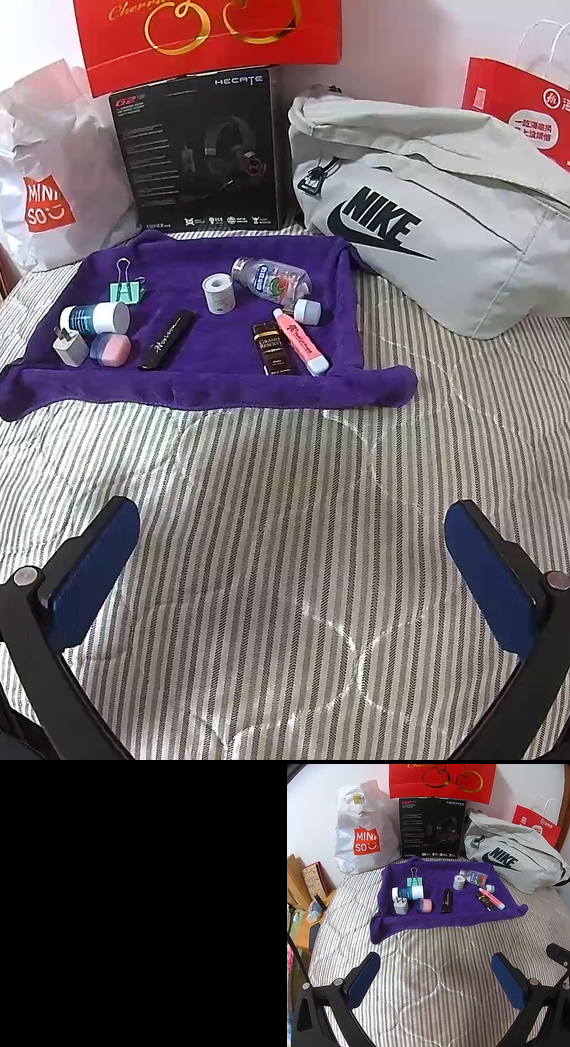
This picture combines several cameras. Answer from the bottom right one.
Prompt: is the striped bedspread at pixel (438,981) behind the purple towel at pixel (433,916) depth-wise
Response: Nope

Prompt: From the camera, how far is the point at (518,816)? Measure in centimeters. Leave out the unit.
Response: 35.7

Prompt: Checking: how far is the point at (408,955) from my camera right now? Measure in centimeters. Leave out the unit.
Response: 24.7

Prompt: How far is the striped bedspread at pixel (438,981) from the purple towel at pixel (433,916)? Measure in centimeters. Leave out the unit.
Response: 12.7

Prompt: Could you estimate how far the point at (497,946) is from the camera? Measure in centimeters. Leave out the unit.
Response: 25.4

